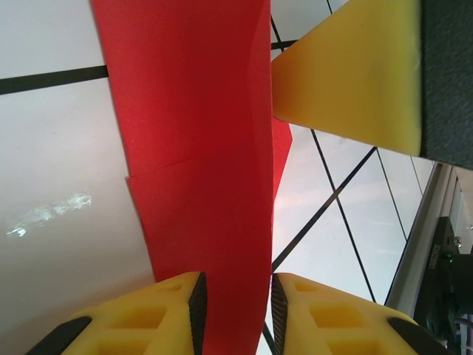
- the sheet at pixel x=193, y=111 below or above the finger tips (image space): above
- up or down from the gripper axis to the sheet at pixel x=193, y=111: up
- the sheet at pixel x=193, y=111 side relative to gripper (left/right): left
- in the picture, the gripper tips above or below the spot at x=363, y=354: above
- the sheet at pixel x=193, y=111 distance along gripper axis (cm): 4.1
